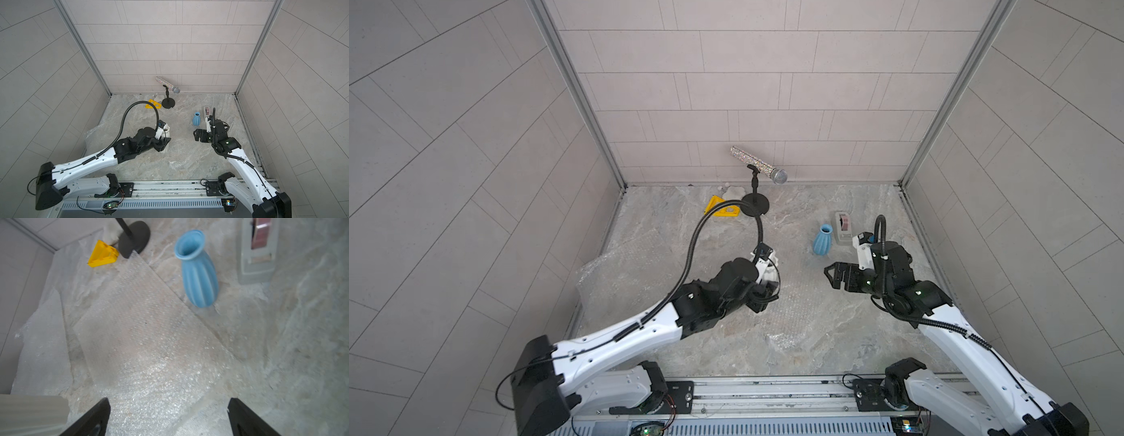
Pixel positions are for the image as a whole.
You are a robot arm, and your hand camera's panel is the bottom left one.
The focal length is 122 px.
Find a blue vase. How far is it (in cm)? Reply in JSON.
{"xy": [198, 274], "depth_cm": 19.8}
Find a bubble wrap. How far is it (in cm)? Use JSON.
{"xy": [147, 340], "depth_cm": 29.9}
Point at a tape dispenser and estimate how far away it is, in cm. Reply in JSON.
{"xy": [257, 252], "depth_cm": 21.4}
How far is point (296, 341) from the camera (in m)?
0.19
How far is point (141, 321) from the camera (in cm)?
32.0
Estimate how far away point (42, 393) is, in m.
0.41
